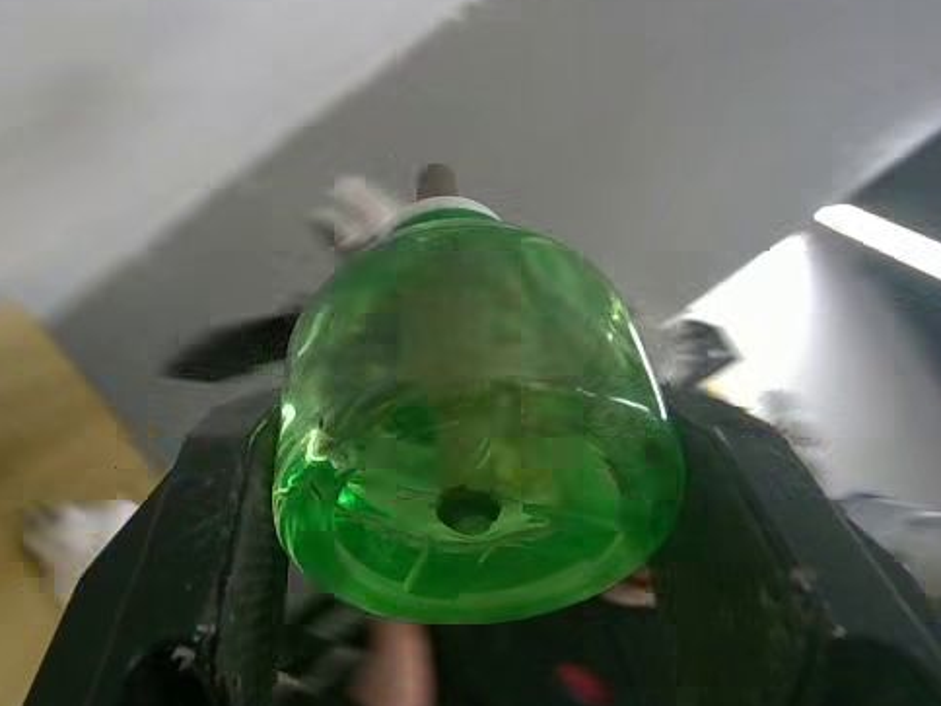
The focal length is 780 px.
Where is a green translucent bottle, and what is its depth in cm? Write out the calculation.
Location: (481, 452)
Edge pixels: (282, 410), (663, 410)
Apparent span = 663 - 282 = 381 px
Physical span ~ 3.8 cm
Depth = focal length * physical span / apparent span = 780 * 3.8 / 381 = 7.8 cm
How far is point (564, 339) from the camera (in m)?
0.08
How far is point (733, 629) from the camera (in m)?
0.07
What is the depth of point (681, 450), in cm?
7.7
